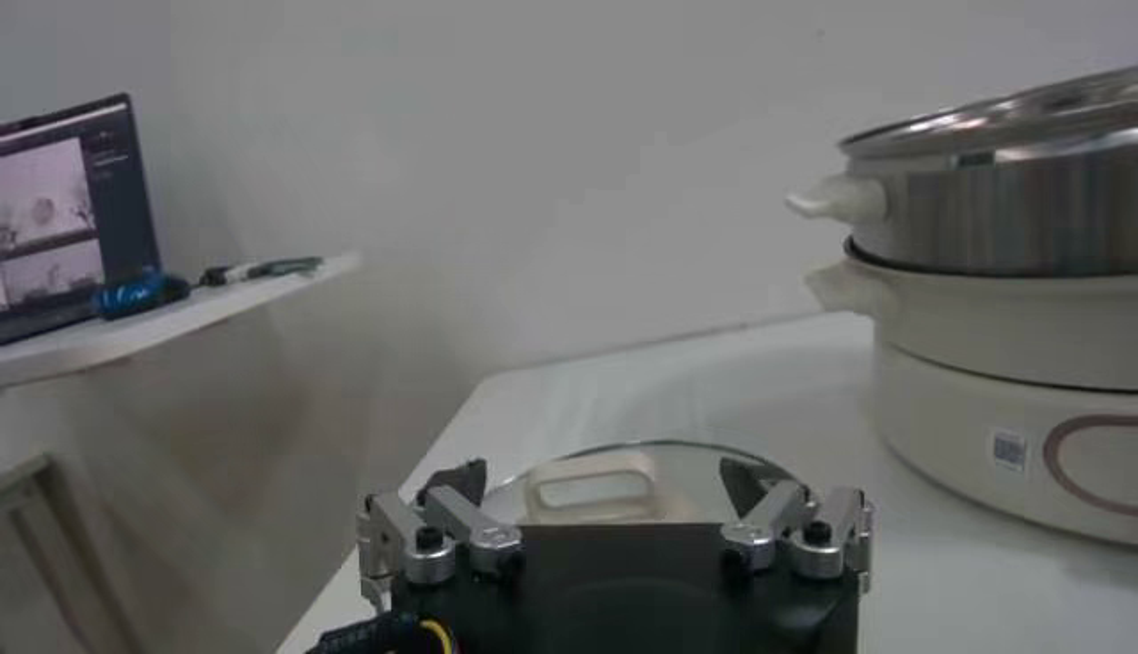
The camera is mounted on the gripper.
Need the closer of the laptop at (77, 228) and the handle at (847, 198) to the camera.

That would be the handle.

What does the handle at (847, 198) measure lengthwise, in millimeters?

Maybe 56 millimeters.

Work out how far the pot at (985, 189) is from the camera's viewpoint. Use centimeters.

Roughly 27.5 centimeters from the viewpoint.

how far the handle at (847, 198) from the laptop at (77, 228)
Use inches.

roughly 34.9 inches

